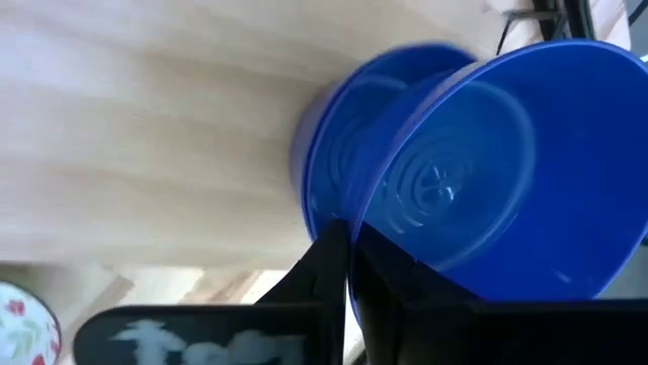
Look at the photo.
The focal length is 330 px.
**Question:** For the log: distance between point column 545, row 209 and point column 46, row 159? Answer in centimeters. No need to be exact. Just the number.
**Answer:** 22

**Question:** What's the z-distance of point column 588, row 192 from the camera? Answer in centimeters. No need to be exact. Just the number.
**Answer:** 14

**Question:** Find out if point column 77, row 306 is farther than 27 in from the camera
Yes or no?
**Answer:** no

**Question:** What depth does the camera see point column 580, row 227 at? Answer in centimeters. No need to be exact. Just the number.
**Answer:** 14

